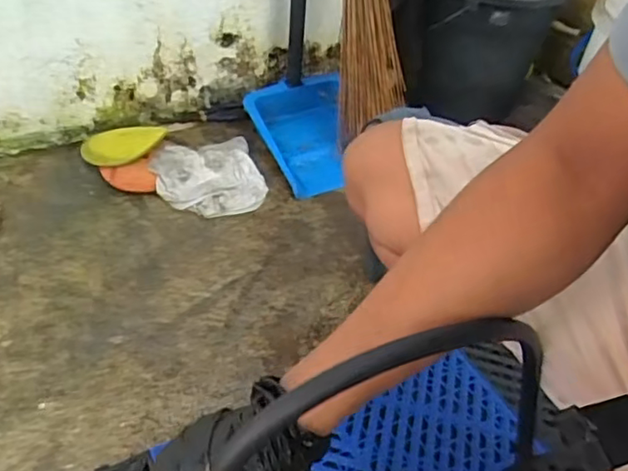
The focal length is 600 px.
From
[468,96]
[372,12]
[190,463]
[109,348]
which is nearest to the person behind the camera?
[190,463]

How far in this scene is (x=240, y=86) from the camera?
3.772 ft

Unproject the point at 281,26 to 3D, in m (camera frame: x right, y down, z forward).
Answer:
(-0.061, -0.390, 1.122)

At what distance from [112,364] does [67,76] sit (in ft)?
1.67

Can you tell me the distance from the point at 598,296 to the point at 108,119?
0.87m

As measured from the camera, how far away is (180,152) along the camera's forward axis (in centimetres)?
100.3

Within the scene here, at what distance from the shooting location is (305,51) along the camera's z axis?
1.18 meters

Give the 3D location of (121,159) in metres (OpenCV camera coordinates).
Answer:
(-0.312, -0.123, 0.966)

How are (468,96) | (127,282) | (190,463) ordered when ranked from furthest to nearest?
(468,96) → (127,282) → (190,463)

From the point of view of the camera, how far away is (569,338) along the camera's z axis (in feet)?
1.49

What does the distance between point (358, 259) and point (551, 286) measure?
54.1 cm

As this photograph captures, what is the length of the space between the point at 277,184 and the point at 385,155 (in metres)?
0.45

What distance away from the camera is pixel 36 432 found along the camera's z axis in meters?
0.66

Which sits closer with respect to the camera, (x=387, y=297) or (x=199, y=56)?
(x=387, y=297)

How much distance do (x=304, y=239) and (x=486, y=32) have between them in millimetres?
484

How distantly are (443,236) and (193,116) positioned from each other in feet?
2.78

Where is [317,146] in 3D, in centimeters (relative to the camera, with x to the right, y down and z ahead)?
(0.6, -16.0, 108.4)

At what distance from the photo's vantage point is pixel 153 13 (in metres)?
0.97

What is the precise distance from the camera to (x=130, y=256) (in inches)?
34.04

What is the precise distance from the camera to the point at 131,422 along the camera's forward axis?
682mm

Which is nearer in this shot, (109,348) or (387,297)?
(387,297)

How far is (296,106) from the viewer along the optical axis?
3.782 feet

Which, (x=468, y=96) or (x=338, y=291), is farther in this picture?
(x=468, y=96)
